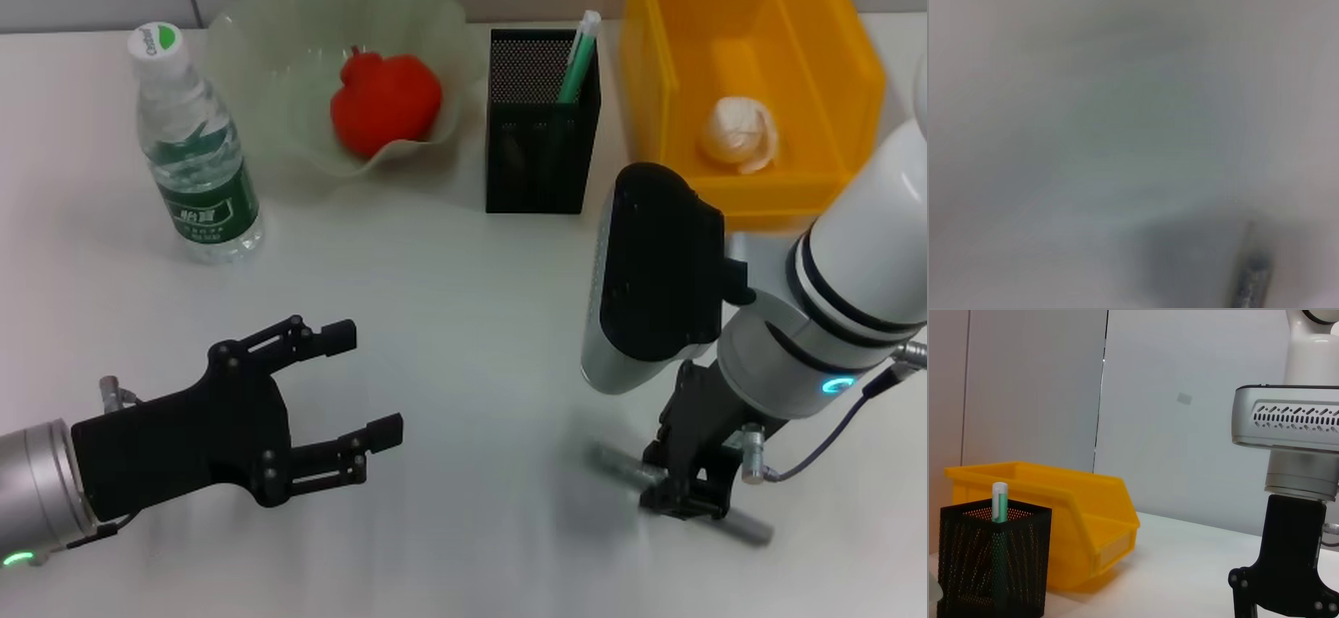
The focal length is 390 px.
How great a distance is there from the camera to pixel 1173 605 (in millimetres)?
451

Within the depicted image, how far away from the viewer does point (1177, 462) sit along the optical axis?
870 millimetres

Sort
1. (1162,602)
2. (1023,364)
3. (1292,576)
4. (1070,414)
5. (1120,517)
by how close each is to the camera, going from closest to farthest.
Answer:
(1292,576), (1162,602), (1120,517), (1023,364), (1070,414)

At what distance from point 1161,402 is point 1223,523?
0.30 metres

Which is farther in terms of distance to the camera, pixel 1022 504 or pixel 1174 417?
pixel 1174 417

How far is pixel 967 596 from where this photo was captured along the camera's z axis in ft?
1.13

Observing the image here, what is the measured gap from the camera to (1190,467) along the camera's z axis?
2.831 ft

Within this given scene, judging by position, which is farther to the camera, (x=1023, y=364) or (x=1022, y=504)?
(x=1023, y=364)

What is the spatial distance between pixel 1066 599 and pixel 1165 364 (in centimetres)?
57.9

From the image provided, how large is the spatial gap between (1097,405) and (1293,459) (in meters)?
0.66

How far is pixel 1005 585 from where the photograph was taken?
1.114 feet

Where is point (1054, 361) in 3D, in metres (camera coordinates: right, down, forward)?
(-0.138, -0.193, 0.725)

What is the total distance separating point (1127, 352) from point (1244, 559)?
513 mm

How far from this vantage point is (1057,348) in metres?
0.72

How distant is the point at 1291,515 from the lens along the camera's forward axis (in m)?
0.30

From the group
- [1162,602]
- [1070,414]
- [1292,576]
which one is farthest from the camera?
[1070,414]

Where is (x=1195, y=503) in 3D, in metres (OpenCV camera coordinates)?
(0.147, 0.086, 0.868)

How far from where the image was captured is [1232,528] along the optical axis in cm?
84.8

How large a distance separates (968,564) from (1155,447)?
1.938 feet

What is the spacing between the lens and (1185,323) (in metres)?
0.84

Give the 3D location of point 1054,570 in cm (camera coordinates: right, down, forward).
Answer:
(-8.6, 12.2, 45.2)

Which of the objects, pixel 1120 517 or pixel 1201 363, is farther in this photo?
pixel 1201 363

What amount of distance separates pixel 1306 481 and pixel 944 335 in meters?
0.46
